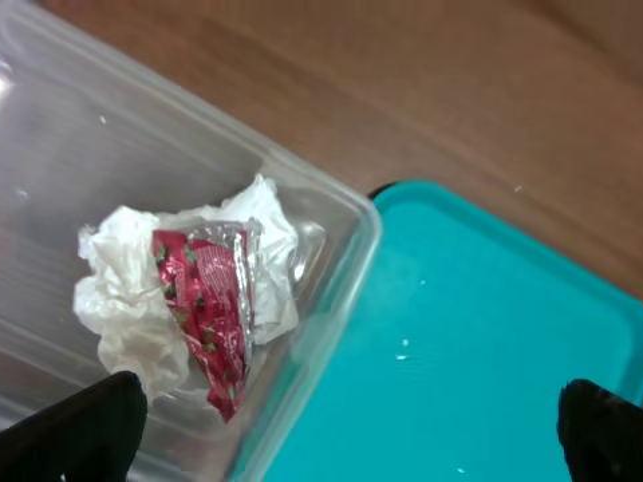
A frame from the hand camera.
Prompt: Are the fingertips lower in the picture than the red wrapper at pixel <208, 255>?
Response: Yes.

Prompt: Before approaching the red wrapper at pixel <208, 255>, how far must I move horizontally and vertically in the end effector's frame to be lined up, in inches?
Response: Move the gripper 3.5 inches left and 2.1 inches down.

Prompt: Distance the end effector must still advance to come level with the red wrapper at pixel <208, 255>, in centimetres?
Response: Close to 16.8 centimetres.

